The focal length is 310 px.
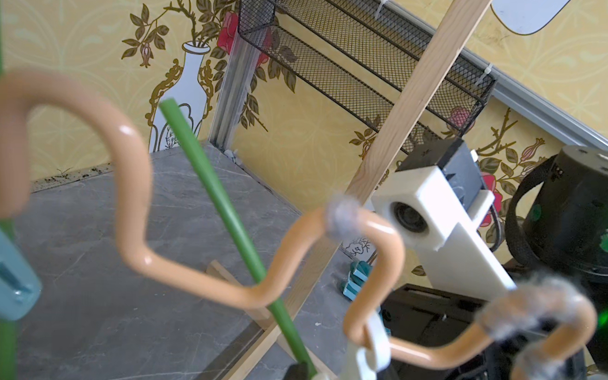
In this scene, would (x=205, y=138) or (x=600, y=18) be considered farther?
(x=205, y=138)

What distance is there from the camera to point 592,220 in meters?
0.14

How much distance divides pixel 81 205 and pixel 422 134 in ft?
1.86

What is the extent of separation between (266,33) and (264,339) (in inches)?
21.52

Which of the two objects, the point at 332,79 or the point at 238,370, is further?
the point at 332,79

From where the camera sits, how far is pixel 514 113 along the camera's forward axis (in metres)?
0.49

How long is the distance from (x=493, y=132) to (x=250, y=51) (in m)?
0.51

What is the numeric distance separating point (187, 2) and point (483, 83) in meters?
0.50

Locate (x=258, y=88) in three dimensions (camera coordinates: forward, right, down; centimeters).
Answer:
(72.8, -9.9, -21.4)

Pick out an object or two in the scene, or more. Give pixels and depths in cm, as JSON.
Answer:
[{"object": "white clip", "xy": [364, 369], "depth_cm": 8.1}]

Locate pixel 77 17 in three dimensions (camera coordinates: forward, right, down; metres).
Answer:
(0.440, -0.288, -0.206)

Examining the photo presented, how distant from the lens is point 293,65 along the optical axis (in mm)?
665

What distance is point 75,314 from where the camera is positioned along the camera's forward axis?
377mm

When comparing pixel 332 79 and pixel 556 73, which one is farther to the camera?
pixel 332 79

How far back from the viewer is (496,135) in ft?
1.69

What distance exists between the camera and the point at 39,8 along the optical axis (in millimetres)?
406

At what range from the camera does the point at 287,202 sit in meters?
0.77

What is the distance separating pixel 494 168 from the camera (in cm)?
52.8
